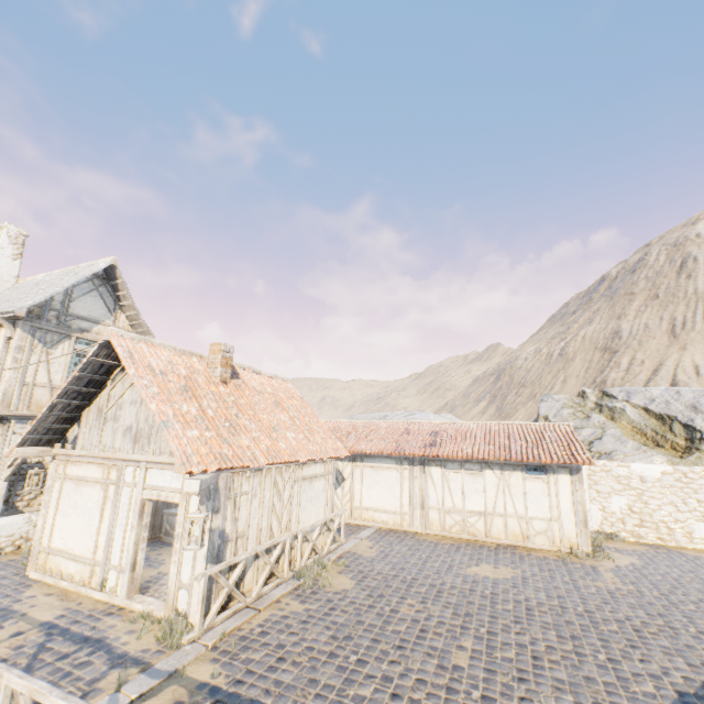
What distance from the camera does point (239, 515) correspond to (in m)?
7.96

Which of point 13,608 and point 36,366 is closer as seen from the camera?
point 13,608

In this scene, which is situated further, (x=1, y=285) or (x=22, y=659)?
(x=1, y=285)

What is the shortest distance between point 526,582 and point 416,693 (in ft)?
19.0

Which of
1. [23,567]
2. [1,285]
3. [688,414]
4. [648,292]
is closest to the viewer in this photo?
[23,567]

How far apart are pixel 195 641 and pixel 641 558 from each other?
45.5ft

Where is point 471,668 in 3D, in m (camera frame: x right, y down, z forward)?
(2.00, 5.30, 5.90)

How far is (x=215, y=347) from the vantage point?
1078cm

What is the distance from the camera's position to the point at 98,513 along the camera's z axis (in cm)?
853

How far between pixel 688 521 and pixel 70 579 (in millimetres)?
20209

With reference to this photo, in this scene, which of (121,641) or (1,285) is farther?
(1,285)

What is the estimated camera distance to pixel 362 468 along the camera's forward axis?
615 inches

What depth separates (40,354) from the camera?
11656 mm

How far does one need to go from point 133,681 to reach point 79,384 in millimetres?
6492

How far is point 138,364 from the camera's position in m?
8.10

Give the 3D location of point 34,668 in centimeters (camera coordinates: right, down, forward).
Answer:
(-501, 500, 556)

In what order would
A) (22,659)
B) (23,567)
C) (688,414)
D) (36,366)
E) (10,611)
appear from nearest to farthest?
(22,659) < (10,611) < (23,567) < (36,366) < (688,414)

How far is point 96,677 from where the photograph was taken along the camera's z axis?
5410 millimetres

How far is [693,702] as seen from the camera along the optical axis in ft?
17.3

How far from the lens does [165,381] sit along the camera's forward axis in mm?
8398

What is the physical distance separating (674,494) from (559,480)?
17.5 ft

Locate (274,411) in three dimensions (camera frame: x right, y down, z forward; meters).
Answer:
(-2.56, 1.98, 11.62)

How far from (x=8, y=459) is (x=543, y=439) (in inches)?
729
